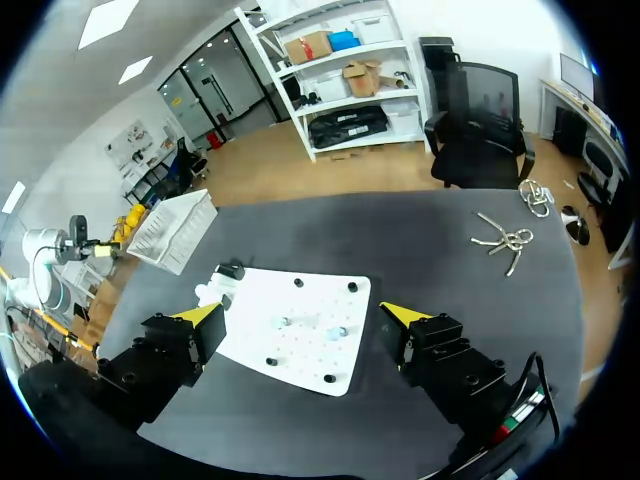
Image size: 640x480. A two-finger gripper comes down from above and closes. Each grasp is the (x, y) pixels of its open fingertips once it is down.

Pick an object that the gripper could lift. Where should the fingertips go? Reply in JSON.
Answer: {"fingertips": [[266, 371], [280, 352]]}

